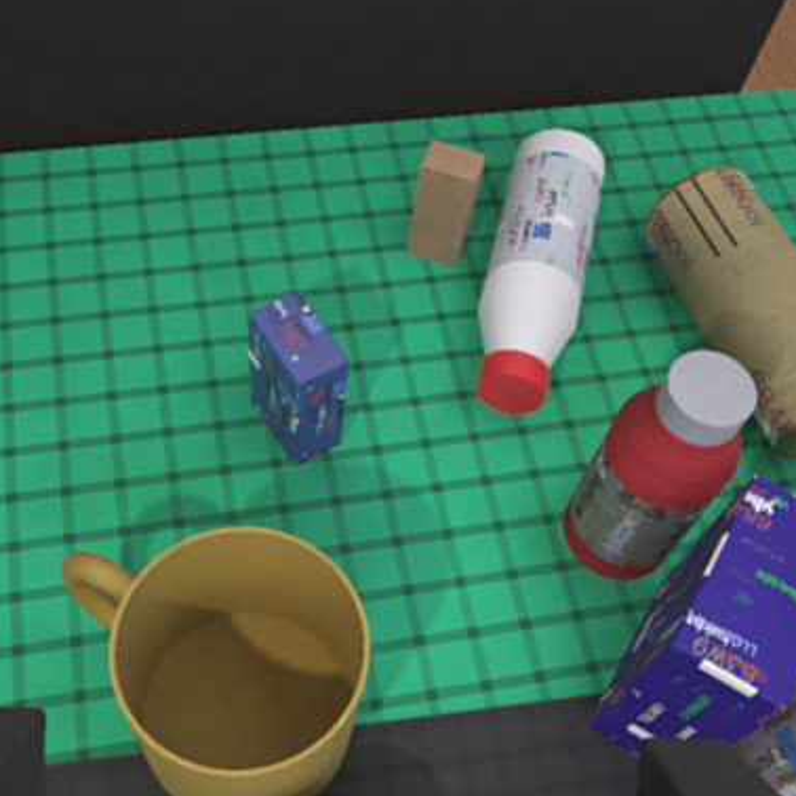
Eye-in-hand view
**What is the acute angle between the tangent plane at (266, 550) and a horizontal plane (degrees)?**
90°

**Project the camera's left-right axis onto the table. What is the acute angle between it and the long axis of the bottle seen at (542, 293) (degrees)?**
77°

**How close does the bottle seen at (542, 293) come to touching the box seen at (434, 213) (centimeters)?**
1.3 cm

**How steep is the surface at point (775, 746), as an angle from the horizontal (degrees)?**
90°

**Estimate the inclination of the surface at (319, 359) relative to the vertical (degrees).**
89°

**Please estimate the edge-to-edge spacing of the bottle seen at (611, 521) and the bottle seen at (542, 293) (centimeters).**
3.5 cm

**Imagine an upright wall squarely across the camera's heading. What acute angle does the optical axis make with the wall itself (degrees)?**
33°

